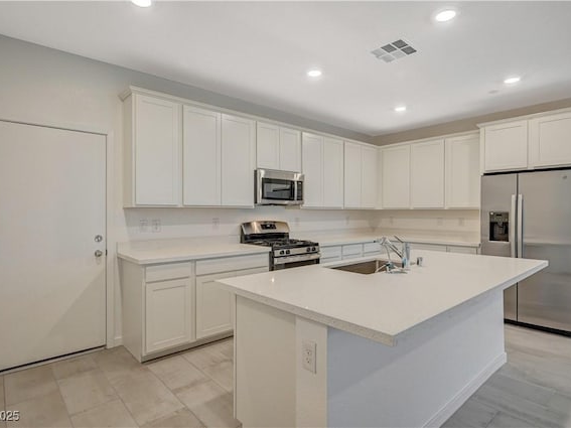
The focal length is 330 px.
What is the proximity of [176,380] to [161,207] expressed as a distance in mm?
1627

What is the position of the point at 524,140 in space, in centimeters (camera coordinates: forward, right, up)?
(393, 282, 87)

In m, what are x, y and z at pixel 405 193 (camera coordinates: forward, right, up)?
(5.36, 1.93, 0.33)

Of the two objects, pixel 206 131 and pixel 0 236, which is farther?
pixel 206 131

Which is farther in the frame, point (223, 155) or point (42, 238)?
point (223, 155)

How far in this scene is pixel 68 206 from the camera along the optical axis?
2952 mm

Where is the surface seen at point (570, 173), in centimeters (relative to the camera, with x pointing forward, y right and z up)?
(350, 300, 42)

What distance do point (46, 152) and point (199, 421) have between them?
2.49 metres

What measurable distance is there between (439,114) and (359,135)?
1.50m

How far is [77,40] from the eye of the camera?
2751 mm

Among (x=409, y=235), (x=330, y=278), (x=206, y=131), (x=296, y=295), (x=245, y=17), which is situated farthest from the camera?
(x=409, y=235)

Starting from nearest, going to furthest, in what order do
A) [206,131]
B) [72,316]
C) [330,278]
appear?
1. [330,278]
2. [72,316]
3. [206,131]

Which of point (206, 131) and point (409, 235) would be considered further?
point (409, 235)

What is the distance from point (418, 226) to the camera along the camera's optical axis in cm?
552

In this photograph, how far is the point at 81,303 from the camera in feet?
9.91

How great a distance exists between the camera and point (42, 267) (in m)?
2.83

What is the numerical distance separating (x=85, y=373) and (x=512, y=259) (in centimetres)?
356

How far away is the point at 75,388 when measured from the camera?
2433 mm

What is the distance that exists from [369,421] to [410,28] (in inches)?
103

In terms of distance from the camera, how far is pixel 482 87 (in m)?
3.68

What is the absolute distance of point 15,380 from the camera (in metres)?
2.56

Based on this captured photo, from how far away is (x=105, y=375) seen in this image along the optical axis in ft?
8.64

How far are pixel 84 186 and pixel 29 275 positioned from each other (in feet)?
2.81
